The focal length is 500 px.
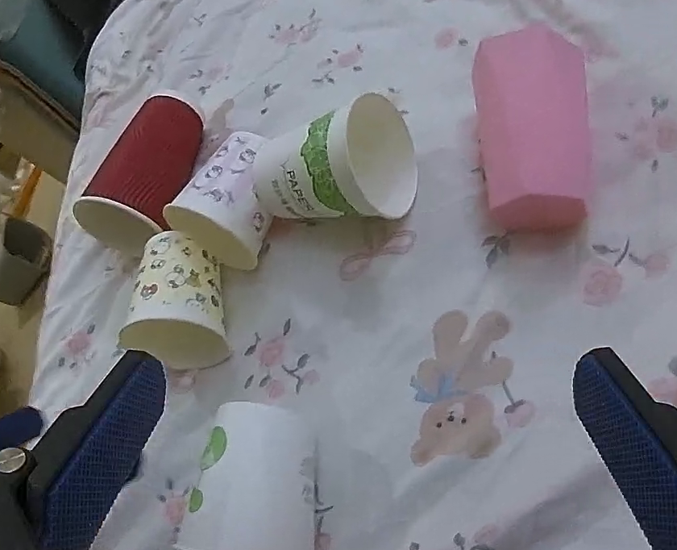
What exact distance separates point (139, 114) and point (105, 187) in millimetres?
89

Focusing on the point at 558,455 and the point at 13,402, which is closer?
the point at 558,455

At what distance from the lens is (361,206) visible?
0.26 m

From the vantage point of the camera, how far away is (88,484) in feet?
0.26

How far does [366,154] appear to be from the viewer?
0.26 meters

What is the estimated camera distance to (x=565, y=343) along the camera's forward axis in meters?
0.21

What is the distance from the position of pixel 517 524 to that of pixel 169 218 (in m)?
0.26

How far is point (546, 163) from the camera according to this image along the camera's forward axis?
0.685 feet

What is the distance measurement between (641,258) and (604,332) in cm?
4.1

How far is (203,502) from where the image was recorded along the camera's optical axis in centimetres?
20.5

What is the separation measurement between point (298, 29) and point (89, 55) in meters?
0.37

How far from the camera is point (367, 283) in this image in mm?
285

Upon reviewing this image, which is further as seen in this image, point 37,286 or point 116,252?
point 37,286

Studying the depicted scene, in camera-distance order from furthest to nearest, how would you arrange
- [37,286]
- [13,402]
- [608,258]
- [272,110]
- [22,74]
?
1. [37,286]
2. [13,402]
3. [22,74]
4. [272,110]
5. [608,258]

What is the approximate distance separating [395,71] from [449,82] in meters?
0.05

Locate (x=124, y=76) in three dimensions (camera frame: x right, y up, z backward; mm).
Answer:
(-270, 237, -539)

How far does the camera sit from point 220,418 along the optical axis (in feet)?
0.78

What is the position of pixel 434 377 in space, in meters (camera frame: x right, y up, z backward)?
(0.047, -0.051, -0.241)

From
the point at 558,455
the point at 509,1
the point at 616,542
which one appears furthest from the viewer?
the point at 509,1

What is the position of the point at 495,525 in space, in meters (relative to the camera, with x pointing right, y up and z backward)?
(0.063, -0.107, -0.182)

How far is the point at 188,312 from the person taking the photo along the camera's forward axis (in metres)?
0.27

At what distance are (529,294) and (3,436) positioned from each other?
27.7 centimetres

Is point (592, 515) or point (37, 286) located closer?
point (592, 515)
